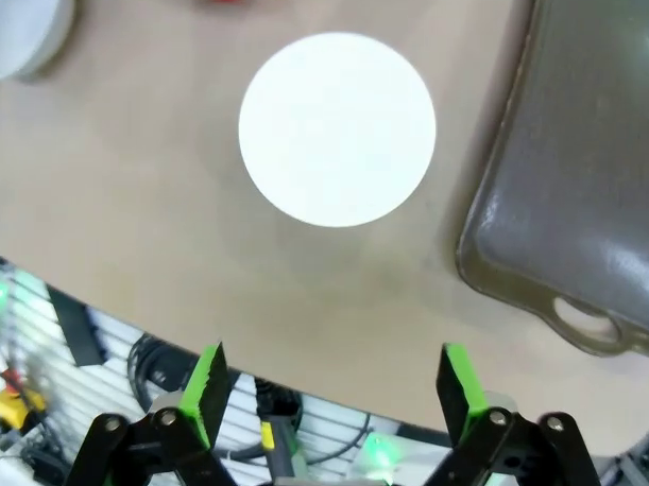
### the spot at pixel (40, 263) further from lens than the spot at pixel (309, 150)
Reply YES or NO.
YES.

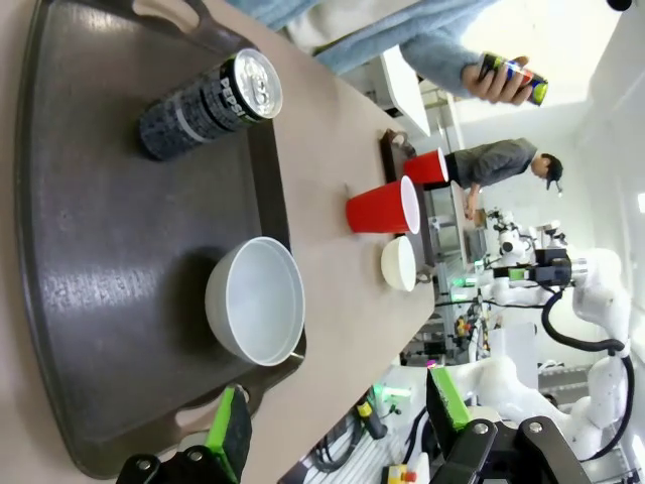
### the spot at pixel (108, 279) further from lens than the spot at pixel (572, 49)
Reply YES or NO.
NO.

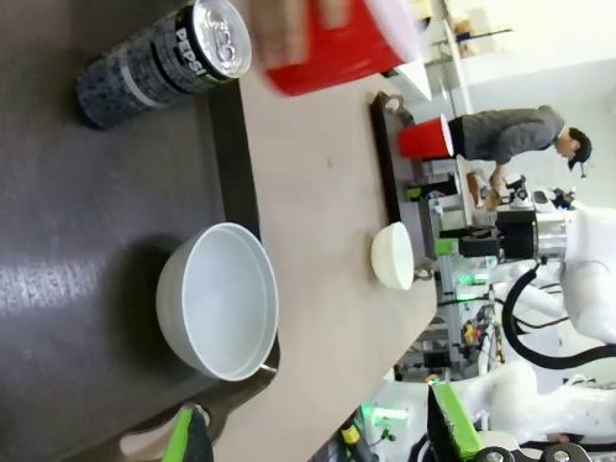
### the spot at pixel (373, 437) further from lens than the spot at pixel (145, 257)
Reply YES or NO.
YES.

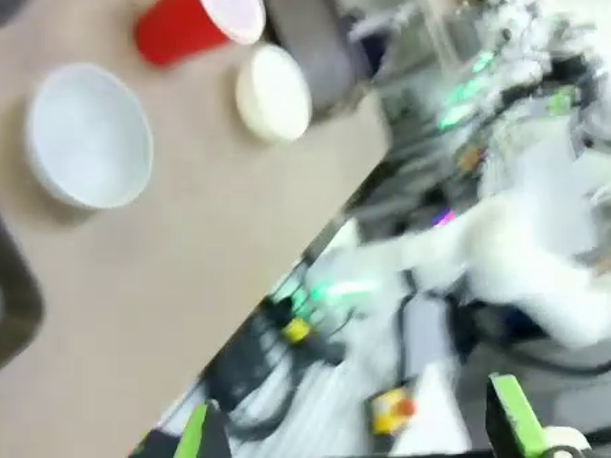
### the spot at pixel (199, 37) further from lens than the spot at pixel (187, 199)
Reply YES or NO.
NO.

